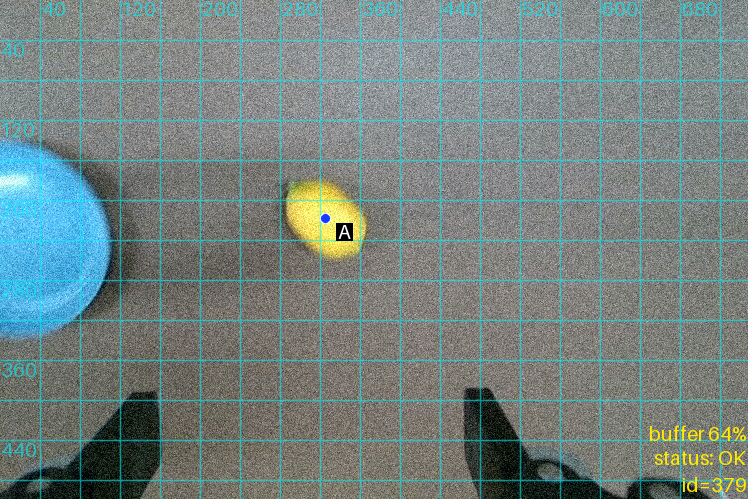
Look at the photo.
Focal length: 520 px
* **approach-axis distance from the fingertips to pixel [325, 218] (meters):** 0.332
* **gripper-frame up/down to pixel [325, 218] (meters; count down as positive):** -0.011
